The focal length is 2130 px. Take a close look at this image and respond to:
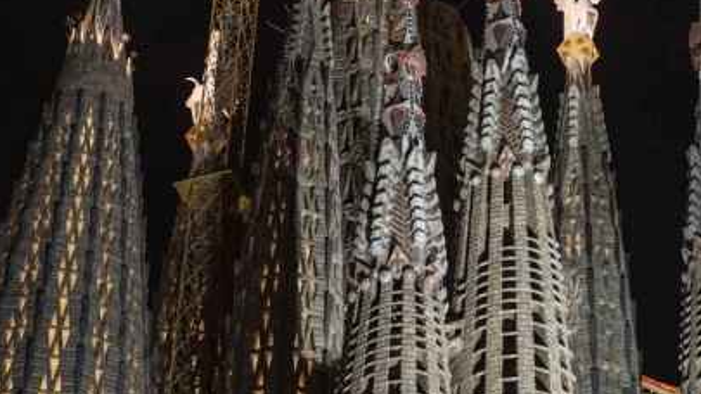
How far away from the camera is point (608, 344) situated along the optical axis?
71.4m

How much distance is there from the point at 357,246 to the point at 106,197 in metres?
14.0

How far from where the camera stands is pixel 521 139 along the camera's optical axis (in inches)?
2584

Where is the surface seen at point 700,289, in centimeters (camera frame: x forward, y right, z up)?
(6601, 1089, -289)

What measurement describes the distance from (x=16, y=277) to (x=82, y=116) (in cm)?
832

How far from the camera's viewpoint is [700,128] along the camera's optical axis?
71402 millimetres

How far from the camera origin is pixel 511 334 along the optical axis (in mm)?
59627

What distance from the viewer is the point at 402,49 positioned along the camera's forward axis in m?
66.8

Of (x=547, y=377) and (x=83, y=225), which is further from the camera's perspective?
(x=83, y=225)

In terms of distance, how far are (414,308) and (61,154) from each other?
1919 cm

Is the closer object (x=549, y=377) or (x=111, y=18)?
(x=549, y=377)

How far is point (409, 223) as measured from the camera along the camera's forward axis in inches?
2461

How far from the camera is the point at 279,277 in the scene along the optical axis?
261 ft

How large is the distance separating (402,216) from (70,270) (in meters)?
13.4

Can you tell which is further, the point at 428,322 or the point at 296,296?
the point at 296,296

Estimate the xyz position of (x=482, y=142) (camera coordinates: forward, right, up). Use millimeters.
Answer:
(65852, 4073, 1689)

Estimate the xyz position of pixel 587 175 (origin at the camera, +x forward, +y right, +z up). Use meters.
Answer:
(78.13, 8.73, 0.80)

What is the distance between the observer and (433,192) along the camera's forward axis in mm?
64018

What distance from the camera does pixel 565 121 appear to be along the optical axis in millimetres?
79419

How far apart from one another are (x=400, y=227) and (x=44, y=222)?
14994mm

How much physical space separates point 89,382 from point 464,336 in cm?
1320
